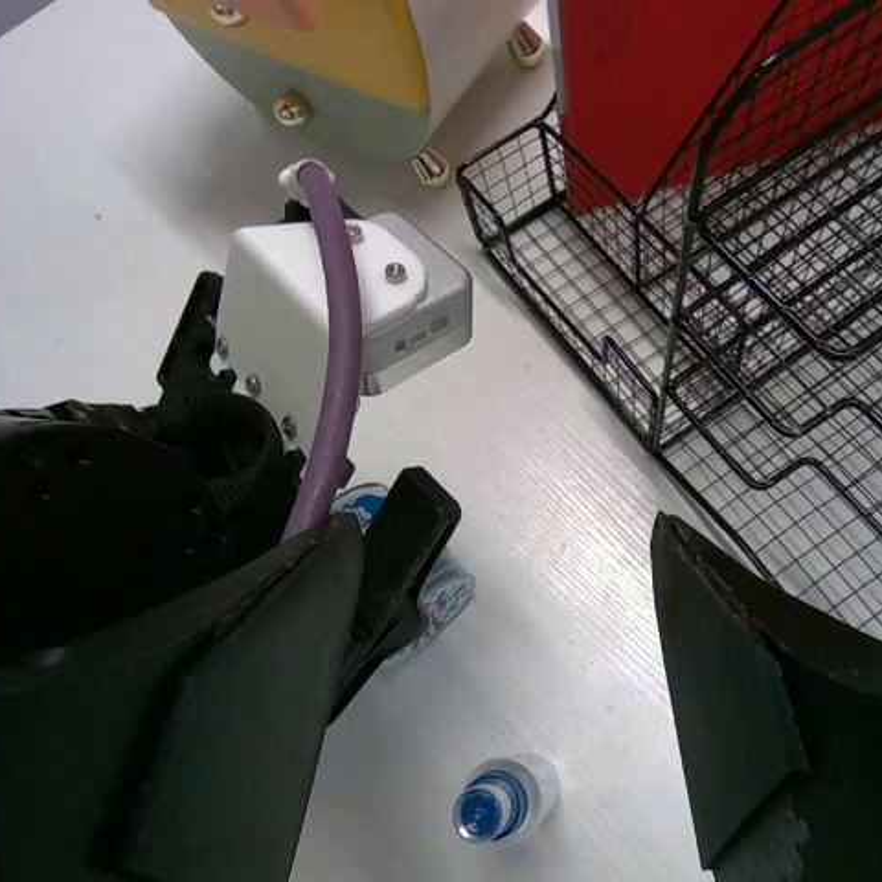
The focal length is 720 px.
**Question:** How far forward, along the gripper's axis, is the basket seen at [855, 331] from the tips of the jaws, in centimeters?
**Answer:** 23.9

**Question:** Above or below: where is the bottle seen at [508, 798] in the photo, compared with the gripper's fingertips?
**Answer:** below

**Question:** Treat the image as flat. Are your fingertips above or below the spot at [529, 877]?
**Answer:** above

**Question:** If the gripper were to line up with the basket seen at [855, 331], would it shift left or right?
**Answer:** right

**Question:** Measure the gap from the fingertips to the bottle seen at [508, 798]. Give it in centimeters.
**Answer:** 15.1

